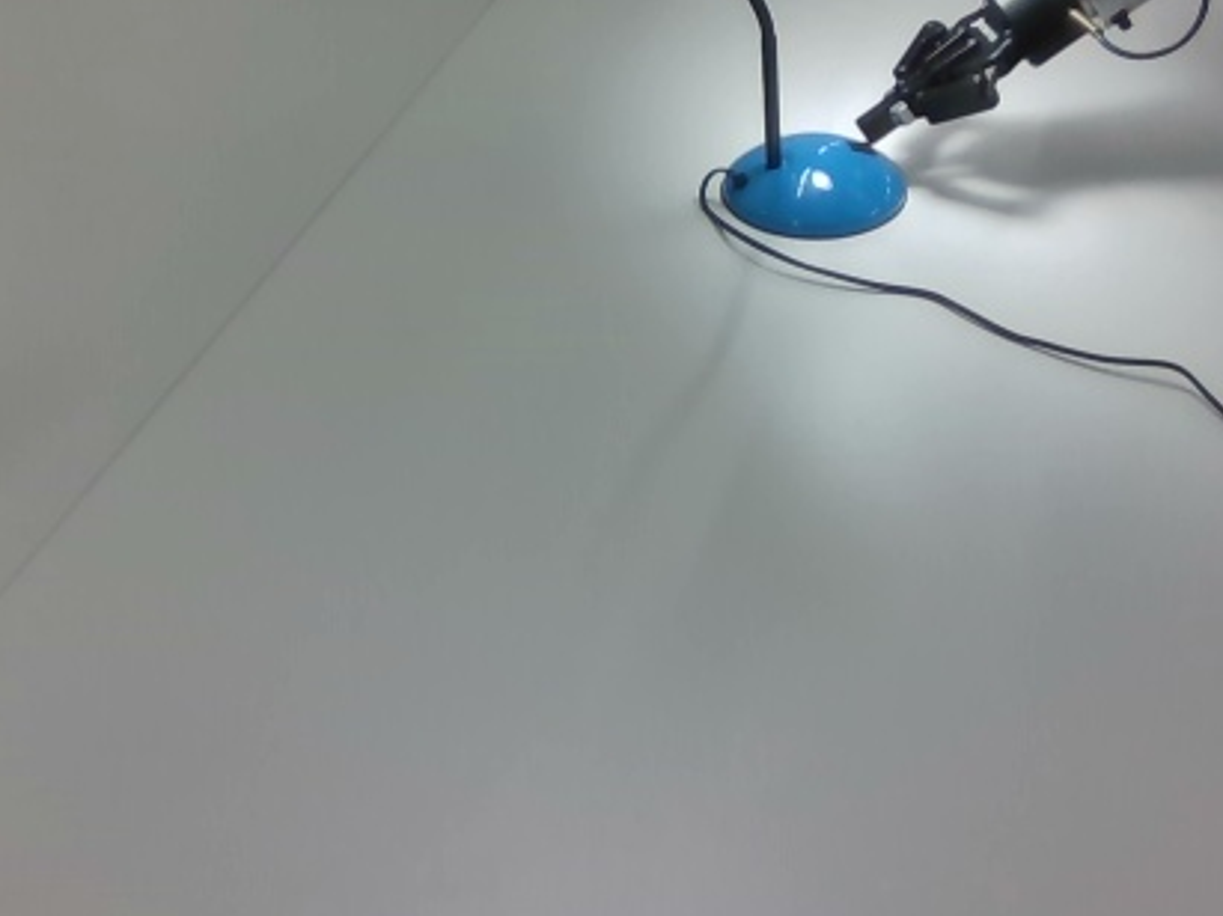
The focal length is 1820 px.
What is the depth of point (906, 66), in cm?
140.0
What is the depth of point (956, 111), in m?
1.35
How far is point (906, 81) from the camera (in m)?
1.39
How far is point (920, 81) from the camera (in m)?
1.37
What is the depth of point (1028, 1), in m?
1.32
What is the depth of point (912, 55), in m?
1.41
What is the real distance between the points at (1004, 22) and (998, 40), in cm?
1.6
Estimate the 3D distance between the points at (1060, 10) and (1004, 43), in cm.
4.5
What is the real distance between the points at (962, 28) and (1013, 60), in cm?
5.3
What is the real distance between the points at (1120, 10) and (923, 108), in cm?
15.3
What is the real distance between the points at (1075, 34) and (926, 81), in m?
0.11
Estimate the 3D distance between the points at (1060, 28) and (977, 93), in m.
0.08
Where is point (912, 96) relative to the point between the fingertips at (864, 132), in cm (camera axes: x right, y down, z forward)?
3.0, -2.3, -2.9
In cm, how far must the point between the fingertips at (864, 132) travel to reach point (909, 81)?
5.0
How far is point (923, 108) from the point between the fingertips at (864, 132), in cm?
5.4
